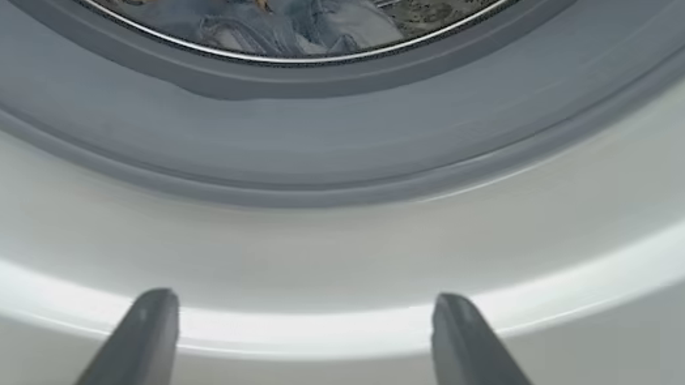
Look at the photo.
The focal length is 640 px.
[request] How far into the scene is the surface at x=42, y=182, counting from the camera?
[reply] 22.0 cm
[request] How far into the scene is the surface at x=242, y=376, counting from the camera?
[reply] 28.2 cm
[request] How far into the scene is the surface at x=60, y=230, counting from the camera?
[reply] 23.8 cm
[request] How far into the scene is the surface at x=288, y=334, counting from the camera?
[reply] 27.8 cm
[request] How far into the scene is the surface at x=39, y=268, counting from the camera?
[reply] 25.0 cm
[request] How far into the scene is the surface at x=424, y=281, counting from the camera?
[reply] 26.8 cm
